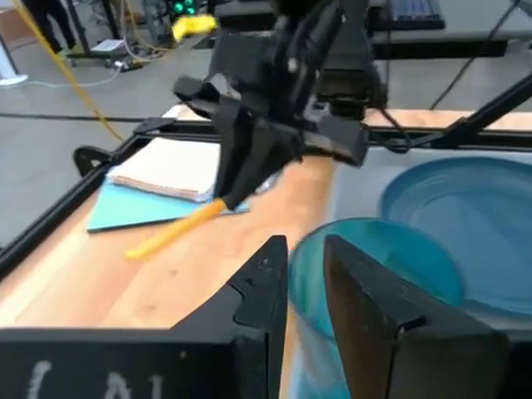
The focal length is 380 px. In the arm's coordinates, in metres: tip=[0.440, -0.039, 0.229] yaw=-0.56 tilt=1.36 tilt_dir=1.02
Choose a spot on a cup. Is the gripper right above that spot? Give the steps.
Cup: pixel (399, 247)
Where the gripper would land: below the picture
Gap right in the picture ≈ 0.060 m
Gap up in the picture ≈ 0.086 m
Picture right, in the arm's axes = (cos(yaw), sin(yaw)) = (cos(-0.56), sin(-0.56)) = (0.847, -0.531)
Picture up, in the arm's axes = (-sin(yaw), cos(yaw)) = (0.531, 0.847)
Move = gap right × picture right + gap up × picture up = 0.060 × (0.847, -0.531) + 0.086 × (0.531, 0.847) = (0.096, 0.041) m
Goal = tip + move = (0.440, -0.039) + (0.096, 0.041) = (0.536, 0.002) m
Distance to move = √(0.096² + 0.041²) = 0.104 m
Lined up (within 0.02 m)? 0.104 ≥ 0.02, so no
